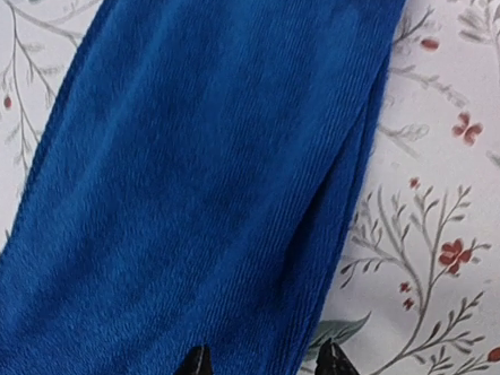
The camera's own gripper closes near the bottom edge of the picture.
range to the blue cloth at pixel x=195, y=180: 14 cm
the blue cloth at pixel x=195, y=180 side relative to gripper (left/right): left
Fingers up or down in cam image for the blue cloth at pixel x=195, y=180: up
